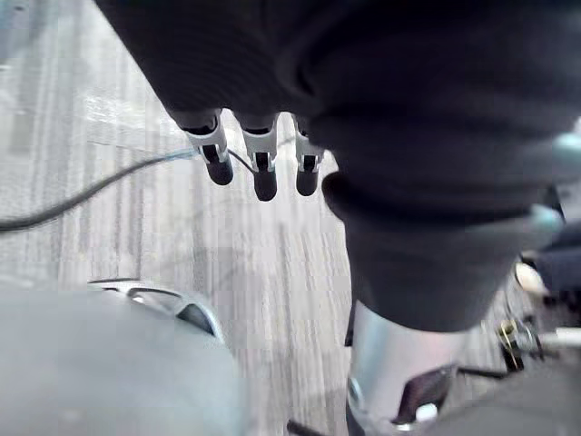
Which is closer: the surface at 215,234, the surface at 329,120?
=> surface at 329,120
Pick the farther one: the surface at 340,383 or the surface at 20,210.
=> surface at 340,383
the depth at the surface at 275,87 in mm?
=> 72
